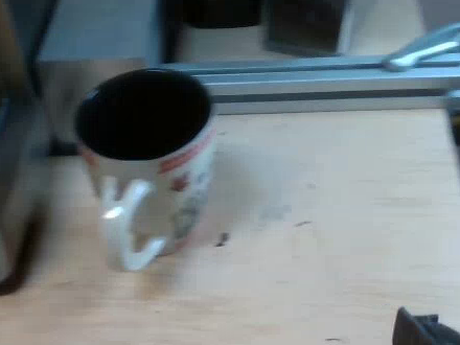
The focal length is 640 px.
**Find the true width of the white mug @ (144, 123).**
about 73mm

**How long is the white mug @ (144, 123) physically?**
about 114mm

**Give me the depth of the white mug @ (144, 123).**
about 417mm

